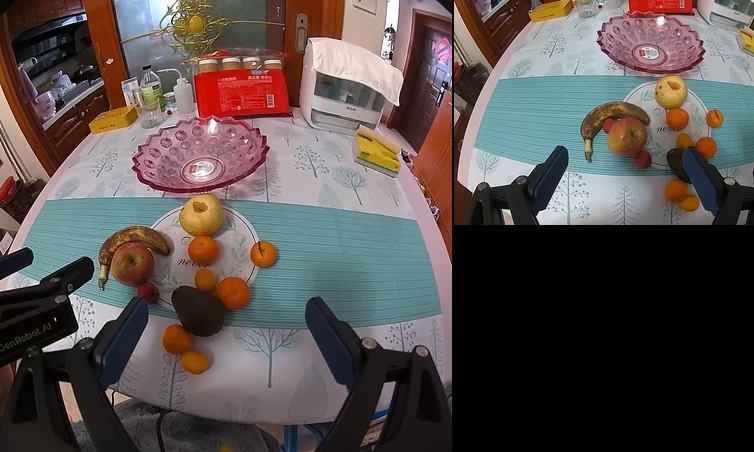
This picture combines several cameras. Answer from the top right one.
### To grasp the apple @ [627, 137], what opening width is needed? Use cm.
The apple @ [627, 137]: about 6.3 centimetres.

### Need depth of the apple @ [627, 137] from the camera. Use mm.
The depth is 236 millimetres.

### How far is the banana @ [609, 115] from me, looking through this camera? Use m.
It's 0.295 metres away.

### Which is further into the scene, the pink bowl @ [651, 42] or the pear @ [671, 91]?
The pink bowl is more distant.

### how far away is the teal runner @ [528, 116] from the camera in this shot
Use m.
It's about 0.320 metres away.

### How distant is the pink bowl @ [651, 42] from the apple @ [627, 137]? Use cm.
About 32.7 centimetres, straight-line.

